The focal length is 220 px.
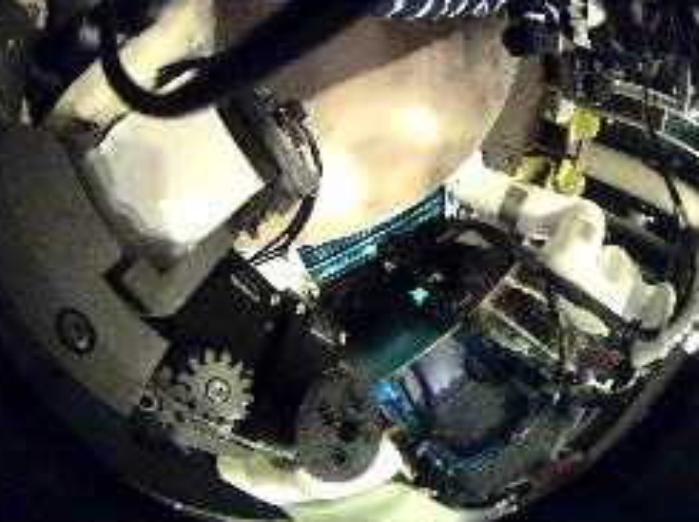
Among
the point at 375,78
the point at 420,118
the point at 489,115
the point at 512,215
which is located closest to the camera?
the point at 375,78

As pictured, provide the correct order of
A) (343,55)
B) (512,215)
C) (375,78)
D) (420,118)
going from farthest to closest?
(512,215)
(420,118)
(375,78)
(343,55)

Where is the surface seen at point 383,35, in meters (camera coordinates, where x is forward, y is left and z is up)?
(0.135, -0.039, 0.221)

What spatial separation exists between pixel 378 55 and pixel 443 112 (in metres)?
0.136

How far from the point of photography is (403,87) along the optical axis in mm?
186

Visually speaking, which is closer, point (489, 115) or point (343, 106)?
point (343, 106)

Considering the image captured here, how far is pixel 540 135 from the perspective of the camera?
6.220ft

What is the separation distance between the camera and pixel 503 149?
1.654m

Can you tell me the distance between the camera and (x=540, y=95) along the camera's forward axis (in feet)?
4.928

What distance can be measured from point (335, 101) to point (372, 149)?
0.075m

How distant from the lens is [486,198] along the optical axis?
1.229 feet

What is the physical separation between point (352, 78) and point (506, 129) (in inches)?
87.75

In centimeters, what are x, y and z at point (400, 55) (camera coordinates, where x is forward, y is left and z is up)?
(15.7, -6.1, 21.5)

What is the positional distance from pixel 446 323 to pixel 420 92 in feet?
1.136

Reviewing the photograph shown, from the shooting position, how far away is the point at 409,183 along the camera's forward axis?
0.944ft

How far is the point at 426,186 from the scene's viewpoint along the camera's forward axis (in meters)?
0.310

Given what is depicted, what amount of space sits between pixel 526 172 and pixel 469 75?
105.43 inches

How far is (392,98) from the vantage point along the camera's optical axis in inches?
7.50

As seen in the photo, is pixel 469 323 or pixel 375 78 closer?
pixel 375 78

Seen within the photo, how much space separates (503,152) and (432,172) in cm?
214.4

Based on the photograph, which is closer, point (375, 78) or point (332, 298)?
point (375, 78)

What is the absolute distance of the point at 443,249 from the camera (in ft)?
1.702

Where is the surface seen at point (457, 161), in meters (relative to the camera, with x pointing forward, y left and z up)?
(0.311, -0.185, 0.151)
